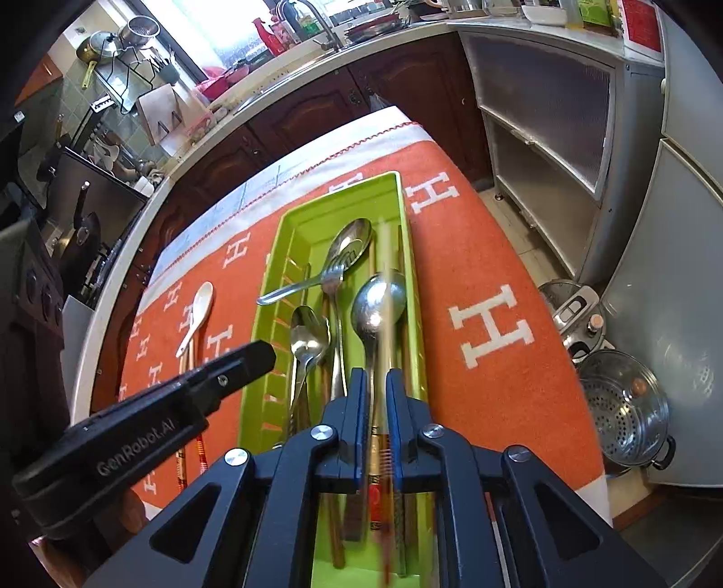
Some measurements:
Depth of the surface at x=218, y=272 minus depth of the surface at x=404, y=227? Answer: ~17.2 cm.
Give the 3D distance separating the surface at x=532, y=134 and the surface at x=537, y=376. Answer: ~77.0 cm.
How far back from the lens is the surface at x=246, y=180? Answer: ~88.3 cm.
